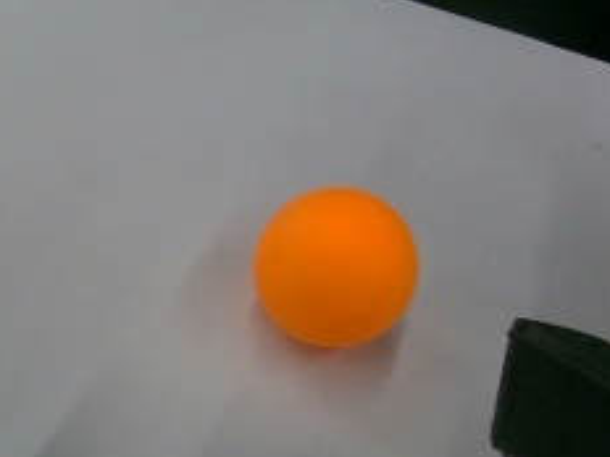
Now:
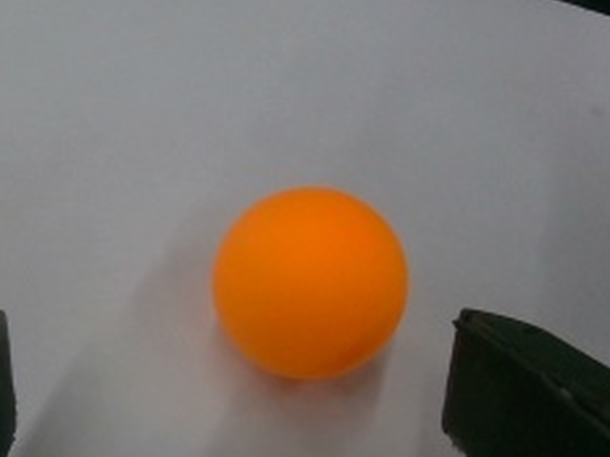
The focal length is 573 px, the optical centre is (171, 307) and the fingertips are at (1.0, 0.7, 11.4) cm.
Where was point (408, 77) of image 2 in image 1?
[426, 110]
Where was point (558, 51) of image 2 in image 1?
[561, 92]
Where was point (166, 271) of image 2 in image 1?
[210, 264]
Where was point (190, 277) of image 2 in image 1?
[231, 269]
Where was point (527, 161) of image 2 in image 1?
[531, 184]
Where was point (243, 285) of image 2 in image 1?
[281, 264]
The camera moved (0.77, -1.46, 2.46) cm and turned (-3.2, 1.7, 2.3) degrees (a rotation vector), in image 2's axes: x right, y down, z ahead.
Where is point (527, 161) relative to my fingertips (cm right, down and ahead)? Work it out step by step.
In image 1: (531, 184)
Lens distortion: small
With the camera's turn undone = (531, 184) rotated by (3.2, -1.7, -2.3) degrees = (507, 139)
Disparity in y = 139 - 161 = -22 px
Pixels from centre = 139 - 307 = -168 px
Depth = (focal length * move down - pixels from centre * move ahead) / disparity = (573 * (-1.46) - (-168) * 2.46) / (-22) = (-836.58 - (-413.28)) / (-22) = -423.3 / (-22) = 19.2 cm
Right of the camera = (x - centre x) * depth / focal length = (527 - 171) * 19.2 / 573 = 11.9 cm
Down from the camera = (y - centre y) * depth / focal length = (161 - 307) * 19.2 / 573 = -4.9 cm
From the fingertips = (right, down, depth) - fingertips = (11.9, -4.9, 19.2) - (1.0, 0.7, 11.4) = (10.9, -5.6, 7.8) cm
Is that point where the fingertips would close? no
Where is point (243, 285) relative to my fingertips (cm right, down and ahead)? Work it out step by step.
In image 1: (281, 264)
Lens distortion: small
With the camera's turn undone = (281, 264) rotated by (3.2, -1.7, -2.3) degrees = (262, 228)
Disparity in y = 228 - 285 = -57 px
Pixels from centre = 228 - 307 = -79 px
Depth = (focal length * move down - pixels from centre * move ahead) / disparity = (573 * (-1.46) - (-79) * 2.46) / (-57) = (-836.58 - (-194.34)) / (-57) = -642.24 / (-57) = 11.3 cm
Right of the camera = (x - centre x) * depth / focal length = (243 - 171) * 11.3 / 573 = 1.4 cm
Down from the camera = (y - centre y) * depth / focal length = (285 - 307) * 11.3 / 573 = -0.4 cm
From the fingertips = (right, down, depth) - fingertips = (1.4, -0.4, 11.3) - (1.0, 0.7, 11.4) = (0.4, -1.1, -0.1) cm
Is that point where the fingertips would close? maybe
